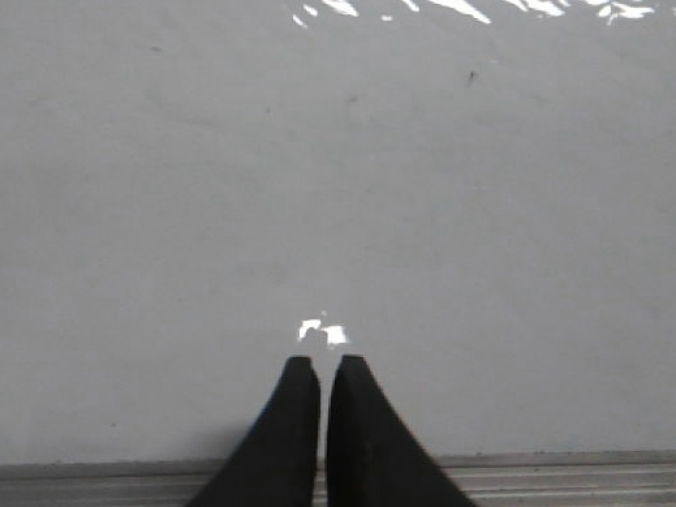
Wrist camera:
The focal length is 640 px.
Determine whether the spot at pixel column 112, row 269 is located at a distance greater than 8 cm from the camera. yes
How far is the spot at pixel column 196, row 460 from me, looking through this camera (cm)? Digits only. 15.7
How far does the camera sit from the spot at pixel column 248, row 270 (cm)? Digits only. 16.0
